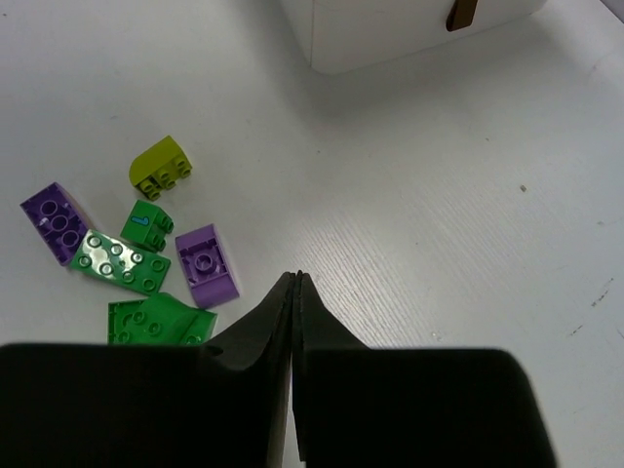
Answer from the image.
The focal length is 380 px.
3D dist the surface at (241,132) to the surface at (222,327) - 0.172 m
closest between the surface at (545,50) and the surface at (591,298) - The surface at (591,298)
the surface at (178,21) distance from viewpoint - 0.375 m
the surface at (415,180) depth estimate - 0.339 m
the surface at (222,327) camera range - 0.299 m
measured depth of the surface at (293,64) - 0.366 m
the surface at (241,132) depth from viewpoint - 0.345 m
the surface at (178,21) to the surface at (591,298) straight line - 0.457 m
